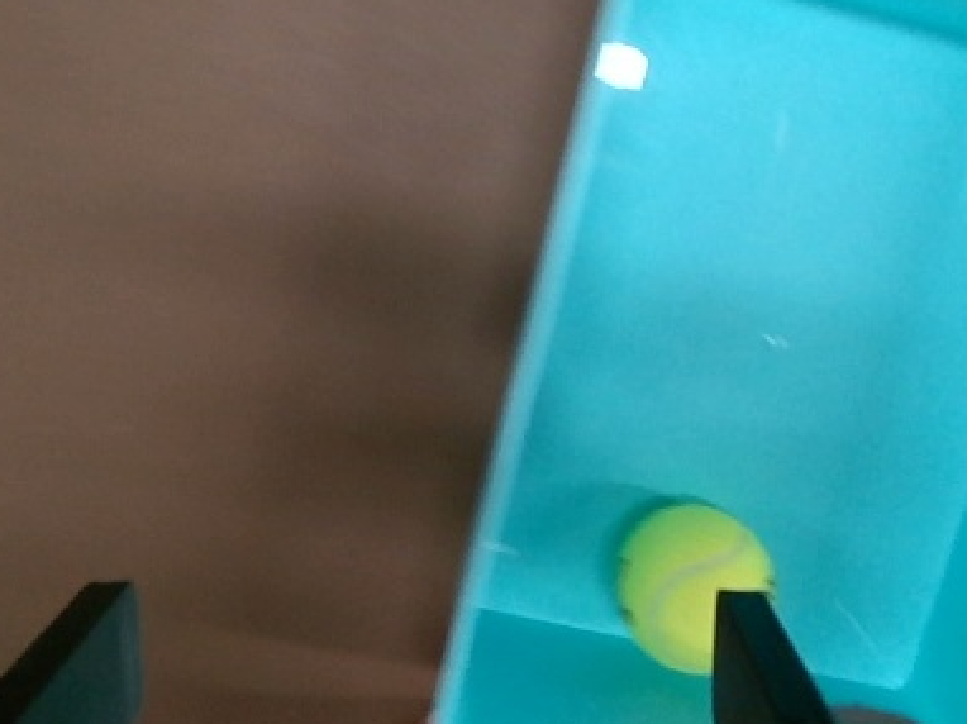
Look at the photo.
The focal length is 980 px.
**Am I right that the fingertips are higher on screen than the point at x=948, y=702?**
yes

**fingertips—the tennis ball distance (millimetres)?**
260

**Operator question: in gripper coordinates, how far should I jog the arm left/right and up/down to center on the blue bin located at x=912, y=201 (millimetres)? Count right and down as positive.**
[196, -53]

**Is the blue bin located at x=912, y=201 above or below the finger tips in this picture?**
above

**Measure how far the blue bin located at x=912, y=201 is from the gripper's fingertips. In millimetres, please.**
342

